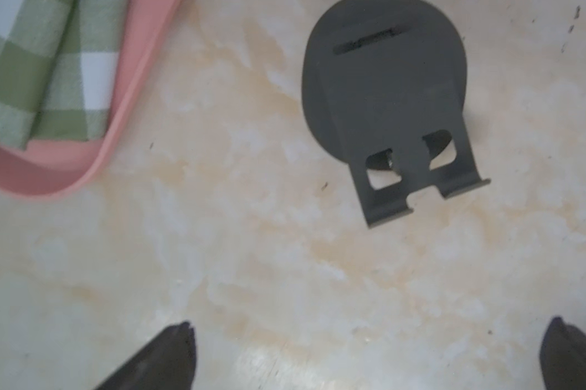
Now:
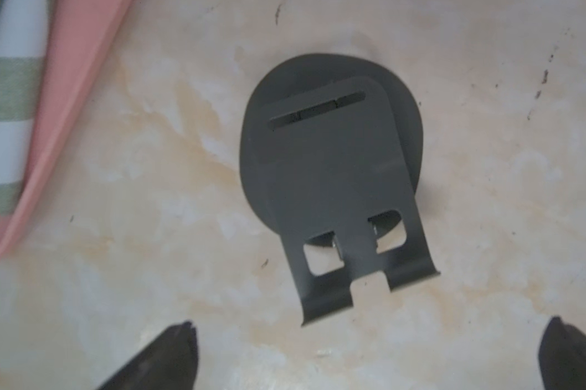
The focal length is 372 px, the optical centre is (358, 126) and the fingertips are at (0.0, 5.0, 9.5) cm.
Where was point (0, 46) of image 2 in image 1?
out of view
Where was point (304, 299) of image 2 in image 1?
[366, 208]
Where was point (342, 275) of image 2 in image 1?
[400, 188]
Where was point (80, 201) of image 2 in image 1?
[158, 129]
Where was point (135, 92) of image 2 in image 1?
[208, 29]
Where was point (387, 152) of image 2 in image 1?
[439, 76]
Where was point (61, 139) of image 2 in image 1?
[145, 70]
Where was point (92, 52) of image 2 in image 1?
out of view
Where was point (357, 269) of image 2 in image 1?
[413, 183]
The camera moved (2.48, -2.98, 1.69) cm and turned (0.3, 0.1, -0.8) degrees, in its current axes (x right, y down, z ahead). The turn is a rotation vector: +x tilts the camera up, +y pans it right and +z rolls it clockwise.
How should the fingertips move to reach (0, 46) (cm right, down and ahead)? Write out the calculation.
Same point in image 1: out of view, so can't triangulate
Estimated depth ≈ 14.9 cm
Right of the camera = (x - centre x) * depth / focal length = (0 - 358) * 14.9 / 372 = -14.3 cm
Down from the camera = (y - centre y) * depth / focal length = (46 - 126) * 14.9 / 372 = -3.2 cm
From the fingertips = (right, down, depth) - fingertips = (-14.3, -3.2, 14.9) - (0.0, 5.0, 9.5) = (-14.3, -8.2, 5.4) cm
Between the fingers? no
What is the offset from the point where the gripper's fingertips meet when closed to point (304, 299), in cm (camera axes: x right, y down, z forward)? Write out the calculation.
Same point in image 1: (366, 208)
Lens distortion: small
Without the rotation = (366, 208) rotated by (-0.3, -0.1, 0.8) degrees = (364, 210)
Disparity in y = 210 - 299 = -89 px
Pixels from centre = 210 - 126 = 84 px
Depth = (focal length * move down - pixels from centre * move ahead) / disparity = (372 * (-2.98) - 84 * 1.69) / (-89) = (-1108.56 - 141.96) / (-89) = -1250.52 / (-89) = 14.1 cm
Right of the camera ≈ -2.0 cm
Down from the camera ≈ 6.1 cm
From the fingertips = (right, down, depth) - fingertips = (-2.0, 6.1, 14.1) - (0.0, 5.0, 9.5) = (-2.0, 1.1, 4.6) cm
Between the fingers? no
